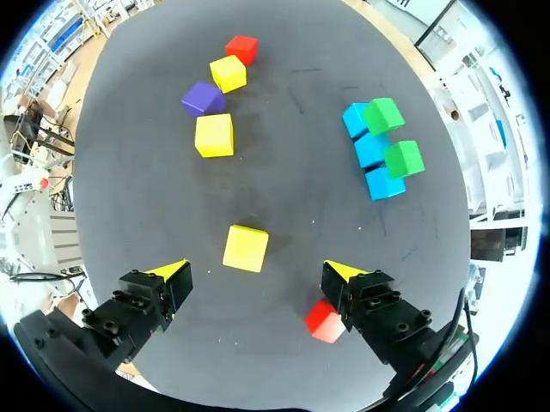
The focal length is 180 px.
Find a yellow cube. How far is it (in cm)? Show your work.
Location: (245, 247)
Edge pixels: (226, 244), (264, 253)
Size in pixels = √((264 - 226)² + (253 - 244)²) = 39 px
Actual size ≈ 2.9 cm
Distance from the camera = focal length · actual size / size in pixels = 180 · 2.9 / 39 = 13.4 cm
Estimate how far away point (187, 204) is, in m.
0.162
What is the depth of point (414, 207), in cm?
17.5
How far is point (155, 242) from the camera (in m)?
0.156
